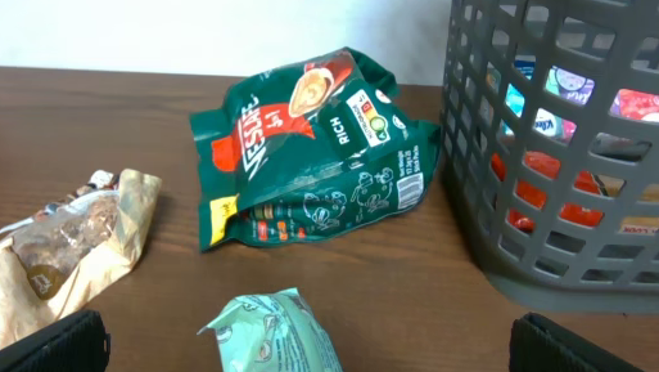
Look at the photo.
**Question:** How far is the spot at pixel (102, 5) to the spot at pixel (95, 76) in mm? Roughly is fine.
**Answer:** In the real scene, the spot at pixel (102, 5) and the spot at pixel (95, 76) are separated by 98 mm, point to point.

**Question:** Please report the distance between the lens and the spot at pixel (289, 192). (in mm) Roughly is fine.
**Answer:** The camera sees the spot at pixel (289, 192) at a depth of 306 mm.

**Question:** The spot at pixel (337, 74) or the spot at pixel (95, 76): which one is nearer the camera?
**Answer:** Weighing the spot at pixel (337, 74) against the spot at pixel (95, 76) for camera distance, the nearer is the spot at pixel (337, 74).

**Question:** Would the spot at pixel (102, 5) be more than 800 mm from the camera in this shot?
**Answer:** no

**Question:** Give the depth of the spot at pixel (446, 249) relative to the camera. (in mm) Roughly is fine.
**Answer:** The range from the camera to the spot at pixel (446, 249) is 347 mm.

